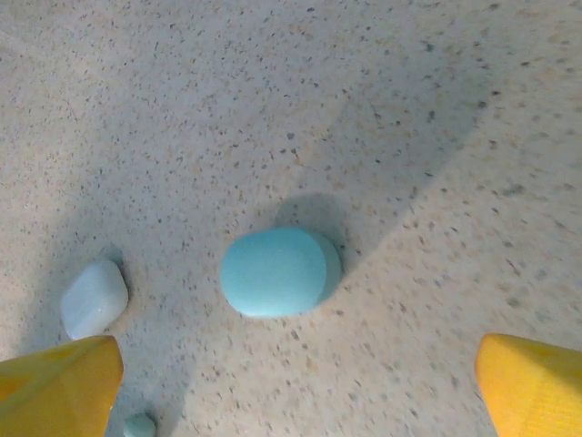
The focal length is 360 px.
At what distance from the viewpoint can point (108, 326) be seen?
259 millimetres

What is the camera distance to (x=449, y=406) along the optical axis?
0.15 meters

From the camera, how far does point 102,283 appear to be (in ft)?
0.78

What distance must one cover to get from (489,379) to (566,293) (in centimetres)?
6.9

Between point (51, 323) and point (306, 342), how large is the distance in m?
0.24

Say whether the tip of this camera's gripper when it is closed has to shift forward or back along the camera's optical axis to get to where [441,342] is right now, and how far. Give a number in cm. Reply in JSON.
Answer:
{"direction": "forward", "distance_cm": 5.7}

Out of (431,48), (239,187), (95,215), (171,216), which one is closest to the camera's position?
(431,48)

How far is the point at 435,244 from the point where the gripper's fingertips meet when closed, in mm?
90

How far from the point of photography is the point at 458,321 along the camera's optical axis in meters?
0.15

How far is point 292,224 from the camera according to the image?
0.19 meters

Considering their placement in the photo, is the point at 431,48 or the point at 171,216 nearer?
the point at 431,48

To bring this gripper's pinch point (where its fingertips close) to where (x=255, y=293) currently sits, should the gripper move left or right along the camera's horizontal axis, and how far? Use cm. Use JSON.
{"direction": "left", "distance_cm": 1.9}

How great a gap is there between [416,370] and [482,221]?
0.07 meters

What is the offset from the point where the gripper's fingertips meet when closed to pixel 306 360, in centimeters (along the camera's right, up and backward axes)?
(0.6, -3.6, -8.7)

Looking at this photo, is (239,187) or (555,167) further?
(239,187)

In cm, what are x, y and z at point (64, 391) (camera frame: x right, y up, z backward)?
(-4.7, -3.5, -7.3)

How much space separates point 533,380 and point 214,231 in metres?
0.17

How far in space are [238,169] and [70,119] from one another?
0.19 metres

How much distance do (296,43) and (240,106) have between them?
0.05m

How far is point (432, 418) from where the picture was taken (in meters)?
0.15

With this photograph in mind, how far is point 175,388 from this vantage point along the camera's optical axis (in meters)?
0.22

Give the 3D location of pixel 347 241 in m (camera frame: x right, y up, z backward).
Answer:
(0.027, -0.009, -0.174)

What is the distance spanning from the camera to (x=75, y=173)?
0.964 feet

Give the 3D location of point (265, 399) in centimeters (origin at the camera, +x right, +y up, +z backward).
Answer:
(-1.4, -9.5, -19.1)

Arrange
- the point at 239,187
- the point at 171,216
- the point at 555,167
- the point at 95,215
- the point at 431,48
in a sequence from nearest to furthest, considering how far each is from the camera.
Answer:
the point at 555,167, the point at 431,48, the point at 239,187, the point at 171,216, the point at 95,215

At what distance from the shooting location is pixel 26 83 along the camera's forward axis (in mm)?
346
